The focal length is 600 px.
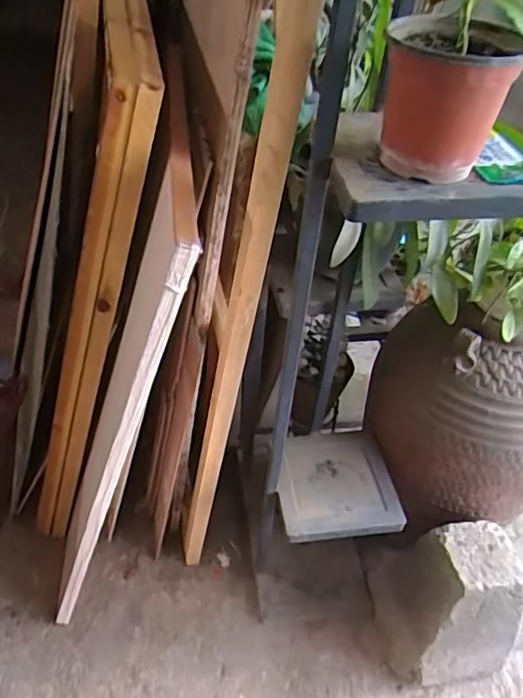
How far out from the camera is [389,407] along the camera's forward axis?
1.100 metres

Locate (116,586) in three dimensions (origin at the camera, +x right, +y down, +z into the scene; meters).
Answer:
(-0.297, 0.487, 1.220)

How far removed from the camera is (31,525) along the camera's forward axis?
1.287 meters

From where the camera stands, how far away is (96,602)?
3.927ft

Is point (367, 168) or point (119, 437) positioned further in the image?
point (119, 437)

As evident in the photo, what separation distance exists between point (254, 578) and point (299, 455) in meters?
0.338

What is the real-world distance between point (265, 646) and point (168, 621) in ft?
0.649

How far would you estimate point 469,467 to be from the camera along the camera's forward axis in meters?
0.997

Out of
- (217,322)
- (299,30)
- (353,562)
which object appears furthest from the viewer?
(353,562)

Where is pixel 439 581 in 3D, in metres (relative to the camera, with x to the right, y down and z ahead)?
(0.300, 0.392, 1.019)

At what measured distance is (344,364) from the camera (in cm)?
115.7

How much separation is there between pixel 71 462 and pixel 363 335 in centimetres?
63.6

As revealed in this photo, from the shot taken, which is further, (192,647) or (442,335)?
(192,647)

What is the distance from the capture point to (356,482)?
107.7cm

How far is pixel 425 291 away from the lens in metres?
1.339

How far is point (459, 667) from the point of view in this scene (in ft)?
3.622

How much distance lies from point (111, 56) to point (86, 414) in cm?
57.5

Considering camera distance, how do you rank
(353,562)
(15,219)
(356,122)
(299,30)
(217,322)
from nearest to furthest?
(299,30) → (356,122) → (217,322) → (353,562) → (15,219)

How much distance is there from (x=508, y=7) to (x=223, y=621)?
1.505m

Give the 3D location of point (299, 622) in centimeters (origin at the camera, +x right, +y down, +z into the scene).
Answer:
(7.6, 54.3, 119.0)

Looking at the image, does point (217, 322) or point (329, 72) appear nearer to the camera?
point (217, 322)

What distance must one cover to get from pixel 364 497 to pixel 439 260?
0.441m

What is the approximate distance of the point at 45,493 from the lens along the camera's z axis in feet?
4.037
